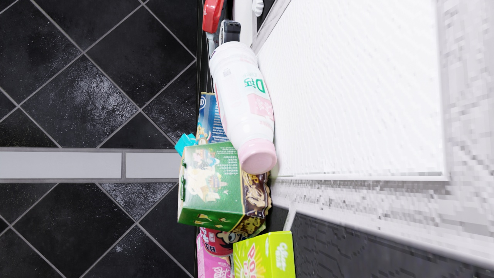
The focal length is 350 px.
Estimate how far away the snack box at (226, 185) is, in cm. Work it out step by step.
Edges: (224, 141), (224, 231)
Actual size ≈ 11.8 cm
Apparent size = 231 - 141 = 90 px
Distance = focal length · actual size / apparent size = 350 · 11.8 / 90 = 45.9 cm
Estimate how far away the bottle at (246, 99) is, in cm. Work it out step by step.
Edges: (231, 41), (261, 174)
Actual size ≈ 16.9 cm
Apparent size = √((261 - 231)² + (174 - 41)²) = 136 px
Distance = focal length · actual size / apparent size = 350 · 16.9 / 136 = 43.5 cm
